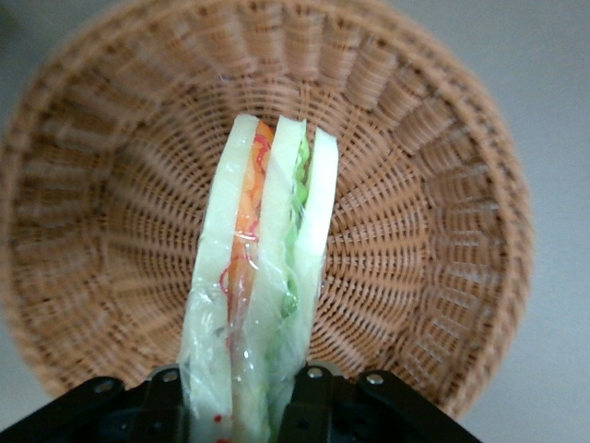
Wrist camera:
point (560, 129) distance from viewpoint ... 226 mm
point (380, 56) distance from viewpoint ... 172 mm
point (42, 237) distance from viewpoint ... 206 mm
point (345, 427) distance from viewpoint ... 105 mm
point (251, 390) distance from viewpoint ... 107 mm
